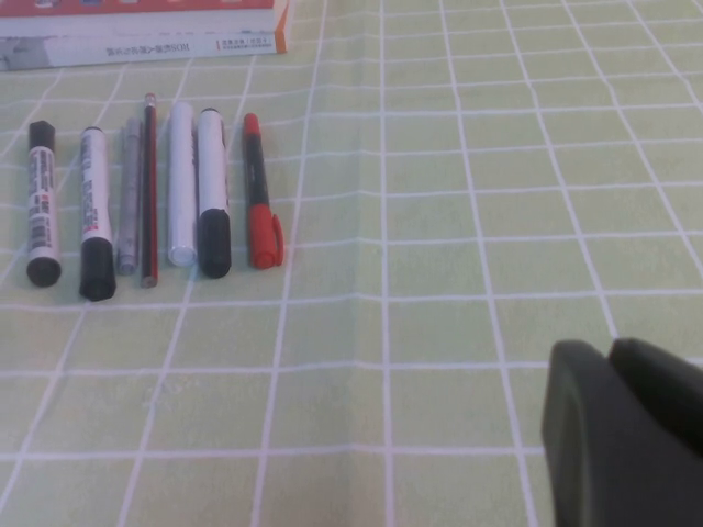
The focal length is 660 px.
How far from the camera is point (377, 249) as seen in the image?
1.076ft

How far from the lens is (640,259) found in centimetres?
30.7

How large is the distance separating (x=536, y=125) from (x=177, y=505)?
291 mm

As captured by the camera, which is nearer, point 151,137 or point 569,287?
point 569,287

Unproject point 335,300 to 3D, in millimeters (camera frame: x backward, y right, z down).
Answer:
(-305, -3, 14)

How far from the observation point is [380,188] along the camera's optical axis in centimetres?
36.5

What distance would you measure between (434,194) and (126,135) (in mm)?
194

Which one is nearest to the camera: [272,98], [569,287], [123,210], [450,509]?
[450,509]

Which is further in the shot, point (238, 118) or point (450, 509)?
point (238, 118)

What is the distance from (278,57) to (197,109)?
3.34 inches

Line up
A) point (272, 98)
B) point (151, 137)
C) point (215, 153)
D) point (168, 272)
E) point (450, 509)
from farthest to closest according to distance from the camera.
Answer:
point (272, 98)
point (151, 137)
point (215, 153)
point (168, 272)
point (450, 509)

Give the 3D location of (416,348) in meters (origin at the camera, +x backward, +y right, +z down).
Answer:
(-0.280, 0.031, 0.033)

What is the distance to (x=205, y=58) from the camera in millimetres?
501

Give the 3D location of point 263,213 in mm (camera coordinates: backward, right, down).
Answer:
(-344, -41, -30)

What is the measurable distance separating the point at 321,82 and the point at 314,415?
0.273 m

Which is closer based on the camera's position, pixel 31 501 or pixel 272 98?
pixel 31 501

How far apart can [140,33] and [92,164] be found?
0.165 metres

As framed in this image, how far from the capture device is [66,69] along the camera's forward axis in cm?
50.6

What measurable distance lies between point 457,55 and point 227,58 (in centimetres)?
16.9

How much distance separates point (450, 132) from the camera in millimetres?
400

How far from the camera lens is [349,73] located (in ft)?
1.531

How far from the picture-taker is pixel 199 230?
33.7 cm

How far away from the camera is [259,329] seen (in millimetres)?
296
